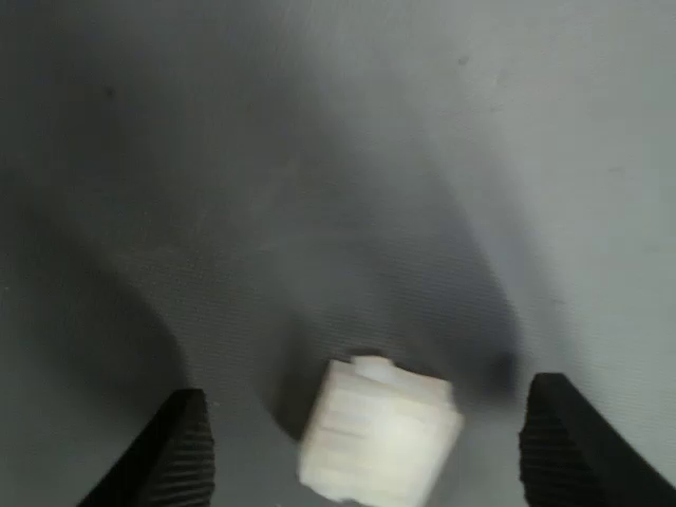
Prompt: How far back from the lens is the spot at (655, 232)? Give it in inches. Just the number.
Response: 4.4

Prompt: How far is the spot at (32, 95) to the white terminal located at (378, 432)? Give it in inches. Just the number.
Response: 3.2

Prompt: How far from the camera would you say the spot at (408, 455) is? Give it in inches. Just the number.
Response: 4.6

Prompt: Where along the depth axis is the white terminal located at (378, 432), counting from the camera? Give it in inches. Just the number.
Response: 4.6

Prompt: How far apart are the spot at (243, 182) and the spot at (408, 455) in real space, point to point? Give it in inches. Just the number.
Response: 2.3

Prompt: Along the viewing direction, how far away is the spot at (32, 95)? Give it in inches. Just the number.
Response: 4.0

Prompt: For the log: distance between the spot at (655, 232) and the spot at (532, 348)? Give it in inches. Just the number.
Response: 1.2

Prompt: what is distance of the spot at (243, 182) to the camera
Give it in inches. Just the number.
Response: 4.3

